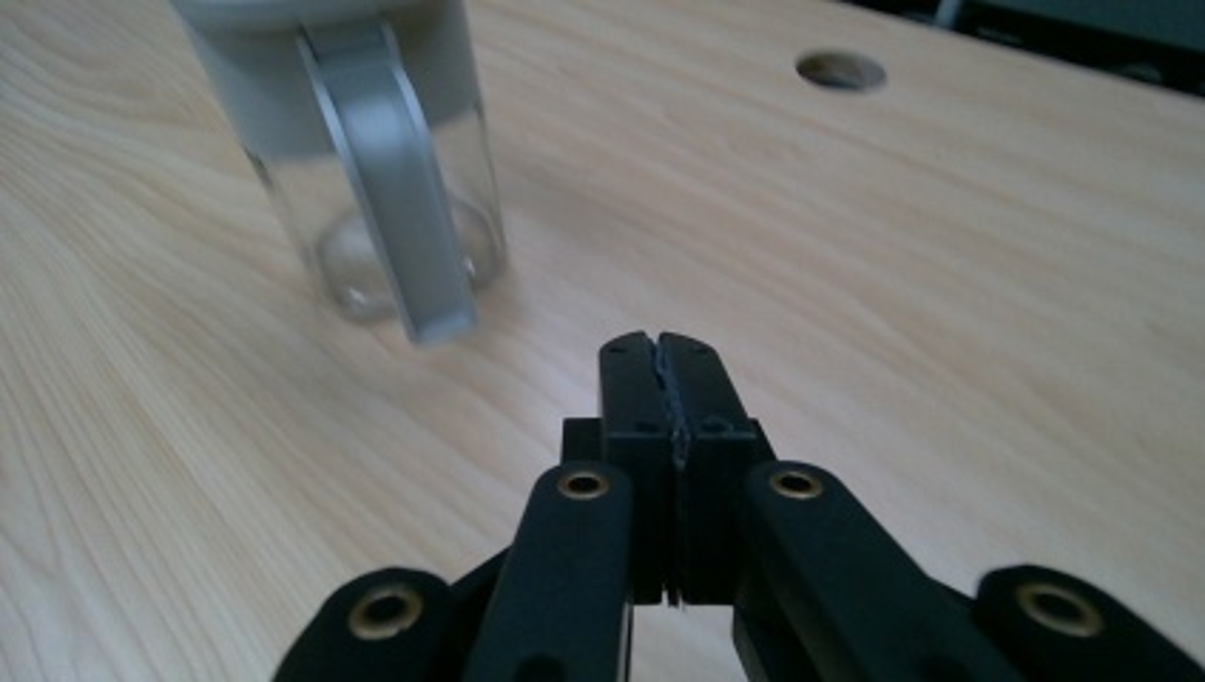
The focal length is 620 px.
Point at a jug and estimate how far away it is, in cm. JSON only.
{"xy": [339, 75], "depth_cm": 15.1}
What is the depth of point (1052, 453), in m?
0.19
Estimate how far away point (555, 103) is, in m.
0.33
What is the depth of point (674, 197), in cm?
27.8
